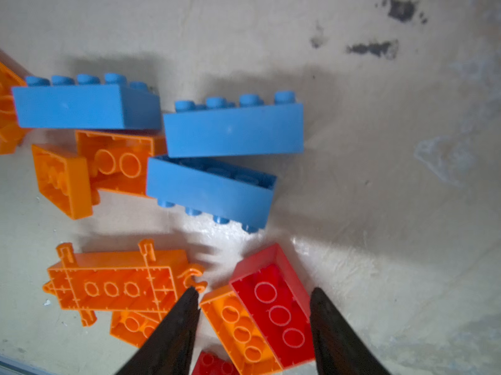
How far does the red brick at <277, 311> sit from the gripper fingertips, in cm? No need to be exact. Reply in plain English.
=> The separation between the fingertips and the red brick at <277, 311> measures 4 cm.
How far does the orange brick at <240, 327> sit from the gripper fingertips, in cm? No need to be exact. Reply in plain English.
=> The separation between the fingertips and the orange brick at <240, 327> measures 6 cm.
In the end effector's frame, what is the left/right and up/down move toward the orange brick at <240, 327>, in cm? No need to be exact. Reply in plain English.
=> To line the gripper up with the orange brick at <240, 327> in its own frame, it should move 1 cm to the left and 6 cm down.
